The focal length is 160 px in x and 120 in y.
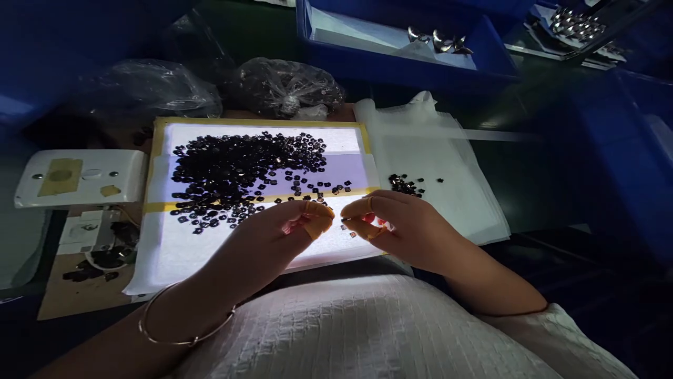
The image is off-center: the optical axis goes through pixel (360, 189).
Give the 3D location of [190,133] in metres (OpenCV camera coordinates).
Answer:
(-0.243, -0.106, 0.234)

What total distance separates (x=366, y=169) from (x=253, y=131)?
0.19m

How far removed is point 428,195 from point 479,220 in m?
0.13

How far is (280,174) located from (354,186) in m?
0.11

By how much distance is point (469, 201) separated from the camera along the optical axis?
1.156 feet

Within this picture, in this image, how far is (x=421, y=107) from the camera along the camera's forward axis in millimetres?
393

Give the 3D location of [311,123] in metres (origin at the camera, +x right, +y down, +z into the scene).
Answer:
(-0.086, -0.152, 0.288)

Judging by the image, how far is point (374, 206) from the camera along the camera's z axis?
144mm

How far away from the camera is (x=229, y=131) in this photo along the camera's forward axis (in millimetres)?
244

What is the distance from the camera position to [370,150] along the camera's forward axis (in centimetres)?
29.0

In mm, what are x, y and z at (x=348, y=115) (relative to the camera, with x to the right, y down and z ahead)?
(-25, -200, 336)

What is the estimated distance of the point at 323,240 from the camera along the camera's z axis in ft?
0.75

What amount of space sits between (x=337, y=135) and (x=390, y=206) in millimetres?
213

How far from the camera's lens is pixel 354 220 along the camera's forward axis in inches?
6.60

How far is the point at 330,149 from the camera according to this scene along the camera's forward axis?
272 millimetres

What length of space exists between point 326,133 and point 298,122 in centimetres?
5.7

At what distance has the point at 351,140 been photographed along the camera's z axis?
0.939ft
